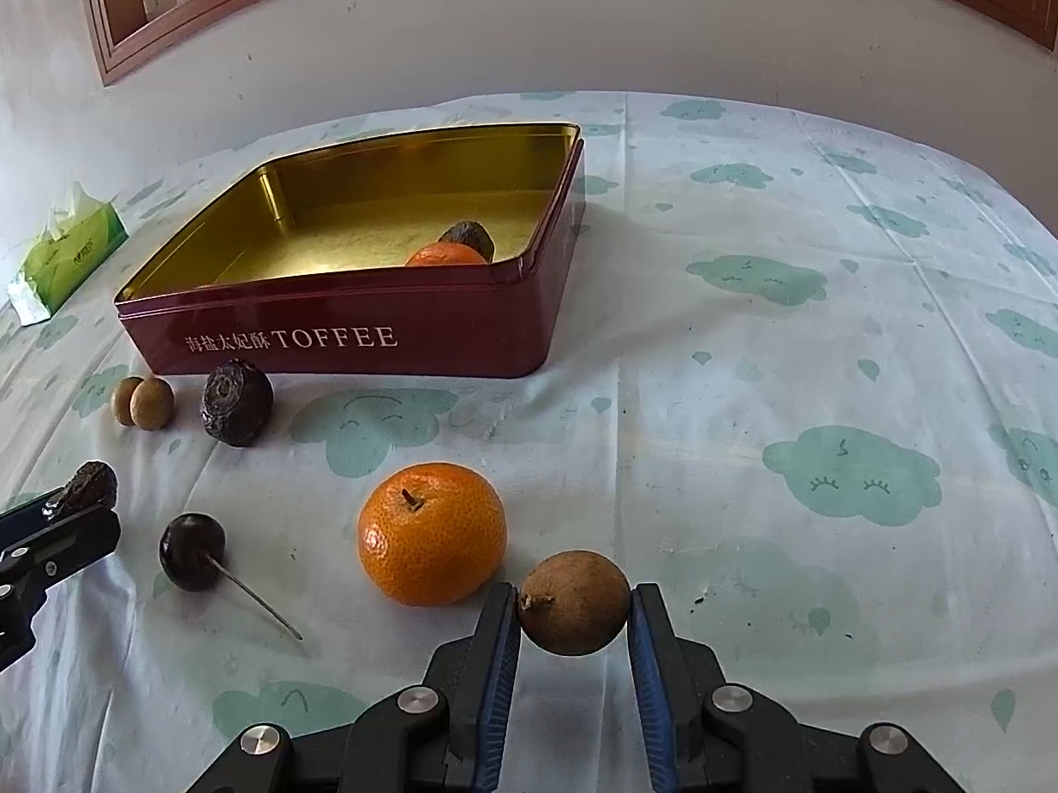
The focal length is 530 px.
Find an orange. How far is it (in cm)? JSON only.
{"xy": [429, 531], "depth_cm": 12.9}
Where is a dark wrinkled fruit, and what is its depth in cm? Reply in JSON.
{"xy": [239, 396], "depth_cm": 18.0}
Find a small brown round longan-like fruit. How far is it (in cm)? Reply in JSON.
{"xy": [153, 399], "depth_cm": 18.8}
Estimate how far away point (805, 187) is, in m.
0.323
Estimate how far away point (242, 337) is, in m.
0.198
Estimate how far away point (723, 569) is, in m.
0.152
